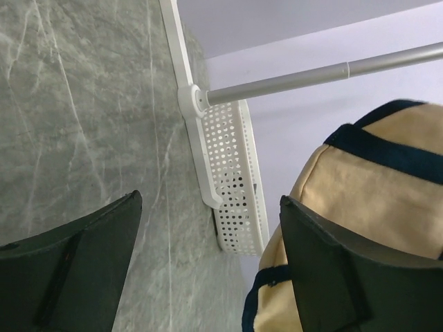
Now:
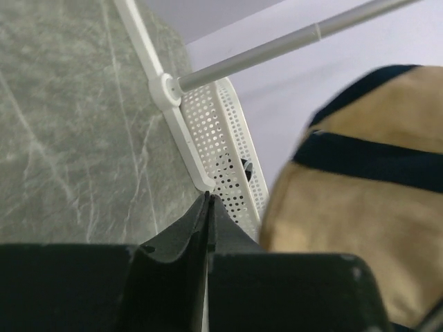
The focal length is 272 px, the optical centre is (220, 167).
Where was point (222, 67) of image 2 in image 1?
[251, 87]
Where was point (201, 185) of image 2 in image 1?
[208, 200]
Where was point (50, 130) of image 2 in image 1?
[95, 124]
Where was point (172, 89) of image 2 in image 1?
[200, 100]
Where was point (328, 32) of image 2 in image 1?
[357, 72]
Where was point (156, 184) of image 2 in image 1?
[173, 192]
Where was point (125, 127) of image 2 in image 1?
[154, 131]
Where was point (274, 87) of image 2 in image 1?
[286, 113]
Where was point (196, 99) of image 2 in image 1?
[216, 113]
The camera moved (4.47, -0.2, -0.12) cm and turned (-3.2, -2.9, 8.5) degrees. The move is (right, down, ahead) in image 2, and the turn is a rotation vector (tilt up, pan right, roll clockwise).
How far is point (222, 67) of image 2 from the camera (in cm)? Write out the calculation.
In image 1: (251, 87)
Lens distortion: small
With the camera's turn undone = (251, 87) rotated by (3.2, 2.9, -8.5) degrees = (252, 65)
Disparity in x = 252 − 222 = 30 px
Pixels from centre = 252 − 220 = 32 px
Depth = (focal length × move right − pixels from centre × move ahead) ÷ disparity = (272 × 4.47 − 32 × (-0.12)) ÷ 30 = (1215.84 − (-3.84)) ÷ 30 = 1219.68 ÷ 30 = 40.7 cm
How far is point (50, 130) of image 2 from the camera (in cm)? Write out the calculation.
In image 1: (95, 124)
Lens distortion: small
With the camera's turn undone = (95, 124) rotated by (3.2, 2.9, -8.5) degrees = (104, 127)
Disparity in x = 104 − 50 = 54 px
Pixels from centre = 104 − 220 = -116 px
Depth = (focal length × move right − pixels from centre × move ahead) ÷ disparity = (272 × 4.47 − (-116) × (-0.12)) ÷ 54 = (1215.84 − 13.92) ÷ 54 = 1201.92 ÷ 54 = 22.3 cm
